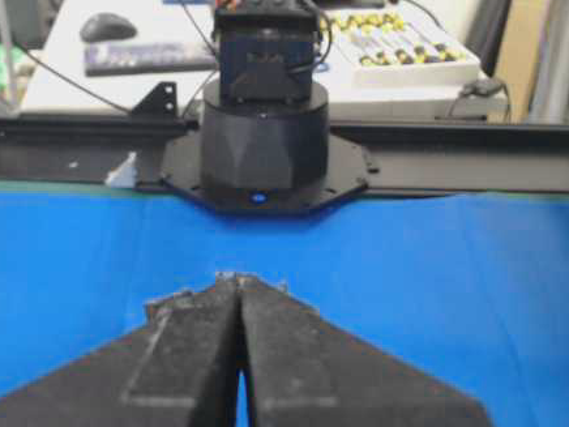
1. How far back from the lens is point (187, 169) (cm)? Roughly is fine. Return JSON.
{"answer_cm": 83}
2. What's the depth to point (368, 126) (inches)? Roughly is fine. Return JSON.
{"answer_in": 37}
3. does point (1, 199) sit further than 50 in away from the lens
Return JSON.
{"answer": false}
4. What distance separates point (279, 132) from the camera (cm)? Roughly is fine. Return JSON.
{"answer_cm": 77}
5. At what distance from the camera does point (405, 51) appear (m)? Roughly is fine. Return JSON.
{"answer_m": 1.23}
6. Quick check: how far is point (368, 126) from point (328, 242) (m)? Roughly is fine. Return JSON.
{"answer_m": 0.24}
